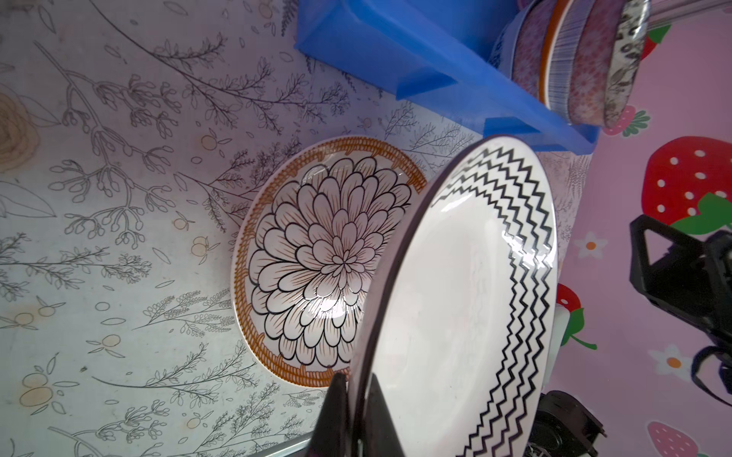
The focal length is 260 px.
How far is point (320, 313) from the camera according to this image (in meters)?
0.238

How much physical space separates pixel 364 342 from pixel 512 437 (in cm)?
17.2

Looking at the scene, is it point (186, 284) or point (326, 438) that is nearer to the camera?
point (326, 438)

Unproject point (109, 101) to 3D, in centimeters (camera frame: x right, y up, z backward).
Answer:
(-13.9, 7.3, -14.4)

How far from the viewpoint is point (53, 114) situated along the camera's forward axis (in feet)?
0.439

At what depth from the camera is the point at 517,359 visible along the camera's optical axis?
199mm

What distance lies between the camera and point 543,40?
0.228 metres

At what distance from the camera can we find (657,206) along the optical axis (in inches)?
21.76

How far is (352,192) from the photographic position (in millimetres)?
231

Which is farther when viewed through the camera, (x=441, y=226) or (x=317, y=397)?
(x=317, y=397)

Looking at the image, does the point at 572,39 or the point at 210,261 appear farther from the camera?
the point at 572,39

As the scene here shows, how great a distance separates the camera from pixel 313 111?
0.685 ft

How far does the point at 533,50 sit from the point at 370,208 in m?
0.201

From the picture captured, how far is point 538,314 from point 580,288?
624mm

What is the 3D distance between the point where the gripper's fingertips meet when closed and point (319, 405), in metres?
0.217

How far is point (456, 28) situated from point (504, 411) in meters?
0.338

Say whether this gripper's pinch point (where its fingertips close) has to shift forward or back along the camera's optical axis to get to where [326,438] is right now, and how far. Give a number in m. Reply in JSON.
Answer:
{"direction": "back", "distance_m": 0.031}

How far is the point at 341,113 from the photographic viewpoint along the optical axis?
22.2cm

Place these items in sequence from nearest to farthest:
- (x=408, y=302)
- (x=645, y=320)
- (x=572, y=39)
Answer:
1. (x=408, y=302)
2. (x=572, y=39)
3. (x=645, y=320)

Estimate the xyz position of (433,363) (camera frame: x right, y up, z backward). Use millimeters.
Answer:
(51, -76, -168)

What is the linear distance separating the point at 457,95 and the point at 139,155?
236 millimetres

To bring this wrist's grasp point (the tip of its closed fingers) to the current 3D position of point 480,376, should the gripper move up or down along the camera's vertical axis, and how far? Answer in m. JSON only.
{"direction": "down", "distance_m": 0.048}

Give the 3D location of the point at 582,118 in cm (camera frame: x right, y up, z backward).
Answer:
(21.3, 10.7, -24.0)

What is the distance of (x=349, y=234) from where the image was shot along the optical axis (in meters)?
0.240

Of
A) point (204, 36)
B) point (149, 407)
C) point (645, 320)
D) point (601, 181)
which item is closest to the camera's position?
point (204, 36)

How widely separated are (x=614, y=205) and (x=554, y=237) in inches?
25.11

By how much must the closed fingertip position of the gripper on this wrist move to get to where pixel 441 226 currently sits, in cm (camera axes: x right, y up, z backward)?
(4.9, 5.7, -4.9)
